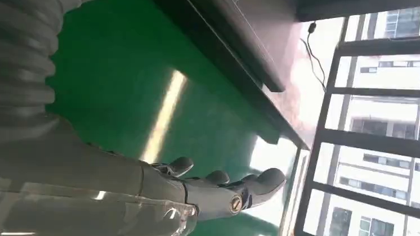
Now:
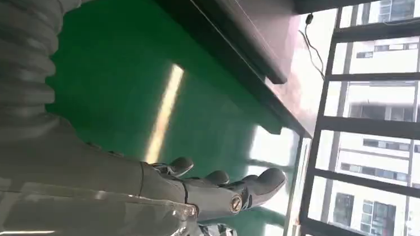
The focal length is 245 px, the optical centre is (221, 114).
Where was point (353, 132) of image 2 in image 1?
[354, 147]
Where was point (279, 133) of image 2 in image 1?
[276, 143]
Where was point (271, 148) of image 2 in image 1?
[269, 158]
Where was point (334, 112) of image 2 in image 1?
[335, 125]
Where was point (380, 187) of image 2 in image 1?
[379, 204]
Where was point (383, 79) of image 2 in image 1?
[386, 95]
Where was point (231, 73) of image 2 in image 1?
[229, 79]
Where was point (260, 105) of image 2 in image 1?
[258, 113]
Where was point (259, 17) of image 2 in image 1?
[259, 22]
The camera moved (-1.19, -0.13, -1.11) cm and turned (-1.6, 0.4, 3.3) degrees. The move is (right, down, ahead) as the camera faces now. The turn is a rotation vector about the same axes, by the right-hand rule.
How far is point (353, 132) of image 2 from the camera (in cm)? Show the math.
In image 1: (354, 147)
Lens distortion: small
With the camera's turn undone = (354, 147) rotated by (1.6, -0.4, -3.3) degrees = (353, 132)
Disparity in x = 353 - 353 = 0 px, too small to triangulate
Depth ≈ 240.0 cm
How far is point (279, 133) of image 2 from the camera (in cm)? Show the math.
In image 1: (276, 143)
Lens distortion: small
With the camera's turn undone = (276, 143) rotated by (1.6, -0.4, -3.3) degrees = (275, 133)
Disparity in x = 275 - 279 = -4 px, too small to triangulate
Depth ≈ 72.9 cm
